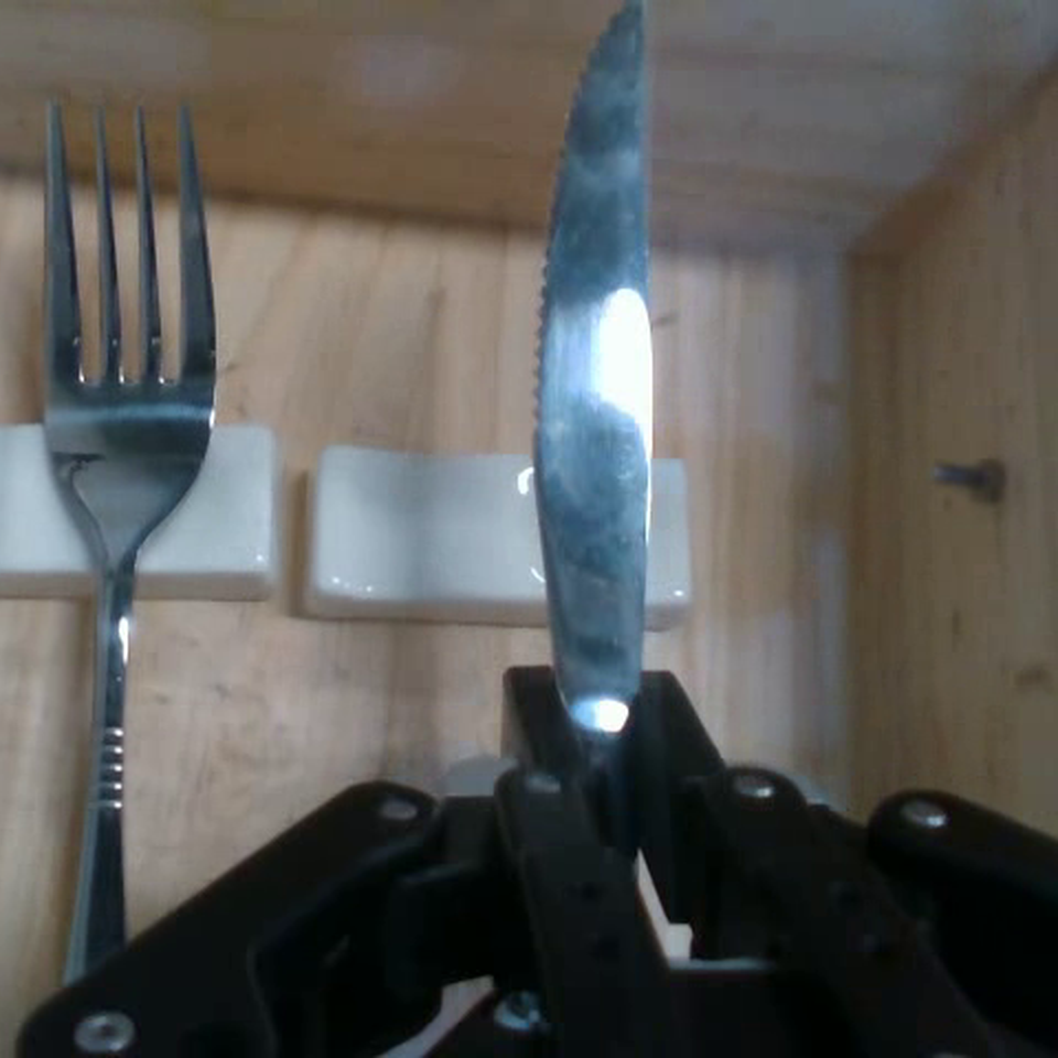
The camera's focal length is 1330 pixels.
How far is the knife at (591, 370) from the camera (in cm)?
16.5
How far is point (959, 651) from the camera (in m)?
0.240
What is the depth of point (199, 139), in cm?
28.0
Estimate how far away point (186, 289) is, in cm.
26.1
